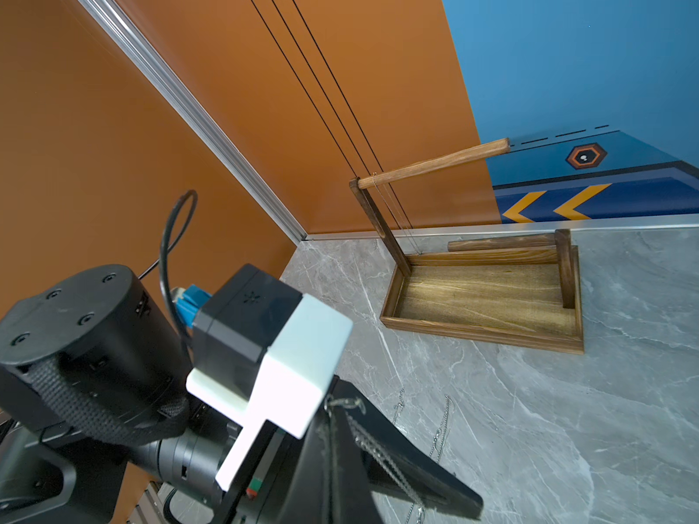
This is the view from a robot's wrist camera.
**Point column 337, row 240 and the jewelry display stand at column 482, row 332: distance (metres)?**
~0.490m.

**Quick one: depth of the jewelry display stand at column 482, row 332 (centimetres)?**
~48.2cm.

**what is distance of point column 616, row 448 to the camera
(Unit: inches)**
~14.2in.

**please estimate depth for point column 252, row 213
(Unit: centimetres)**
~88.4cm.

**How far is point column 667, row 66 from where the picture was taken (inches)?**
~14.4in.

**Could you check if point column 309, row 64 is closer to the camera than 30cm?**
No.

